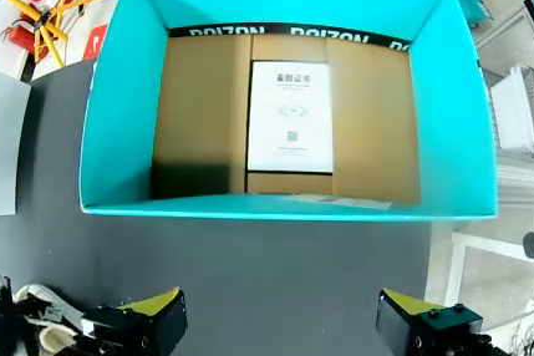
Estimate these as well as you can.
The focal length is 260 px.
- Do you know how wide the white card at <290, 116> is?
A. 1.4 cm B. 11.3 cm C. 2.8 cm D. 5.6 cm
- B
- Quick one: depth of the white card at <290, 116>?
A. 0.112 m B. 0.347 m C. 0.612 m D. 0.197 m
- B
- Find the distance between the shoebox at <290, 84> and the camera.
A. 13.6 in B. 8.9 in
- A
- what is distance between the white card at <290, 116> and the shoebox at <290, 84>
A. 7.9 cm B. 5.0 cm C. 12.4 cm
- B
